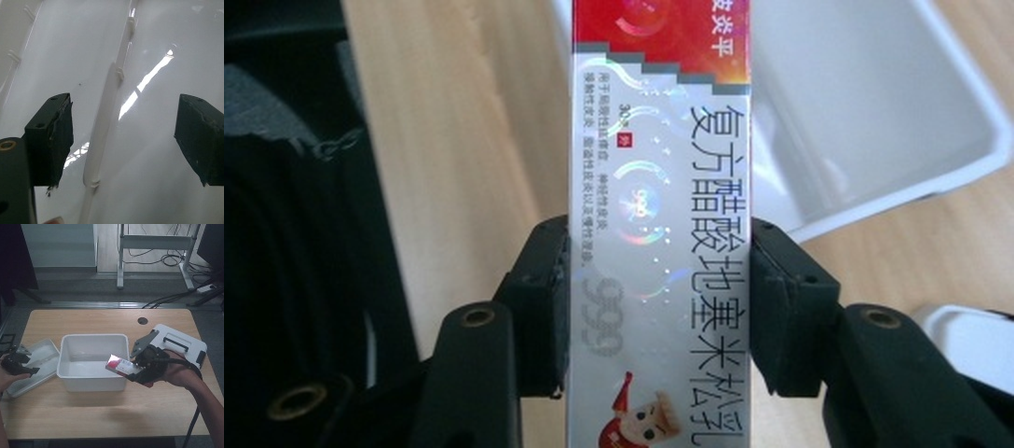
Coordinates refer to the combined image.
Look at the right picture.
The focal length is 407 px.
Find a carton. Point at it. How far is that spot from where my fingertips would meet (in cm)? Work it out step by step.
Where the fingertips would meet: pixel (649, 247), depth ≈ 11.2 cm
Carton: pixel (662, 187), depth ≈ 8.8 cm
Forward = object depth − fingertip depth = 8.8 − 11.2 = -2.4 cm
Right of the fingertips ≈ 0.1 cm
Down from the fingertips ≈ -1.4 cm
Distance = √(forward² + right² + down²) = √((-2.4)² + 0.1² + (-1.4)²) = 2.8 cm
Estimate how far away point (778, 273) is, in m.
0.075
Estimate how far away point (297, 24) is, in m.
0.363
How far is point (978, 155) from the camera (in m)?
0.189
